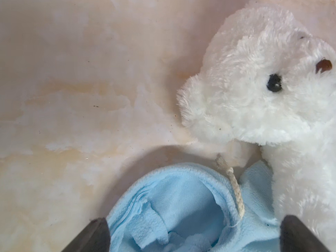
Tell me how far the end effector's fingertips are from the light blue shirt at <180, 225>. 12.1 cm
